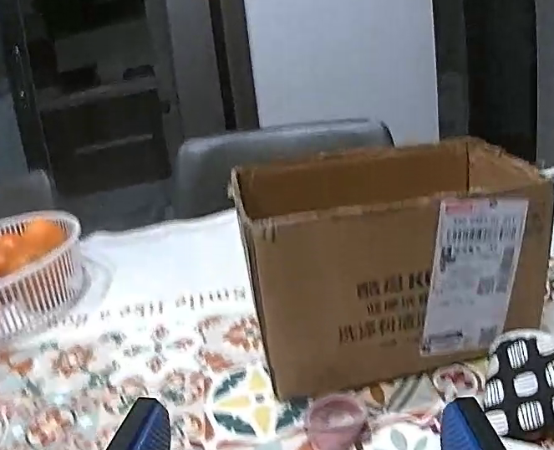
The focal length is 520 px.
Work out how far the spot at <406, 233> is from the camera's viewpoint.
about 335 mm
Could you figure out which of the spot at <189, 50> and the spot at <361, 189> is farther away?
the spot at <189, 50>
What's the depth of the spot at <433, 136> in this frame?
about 1630 mm
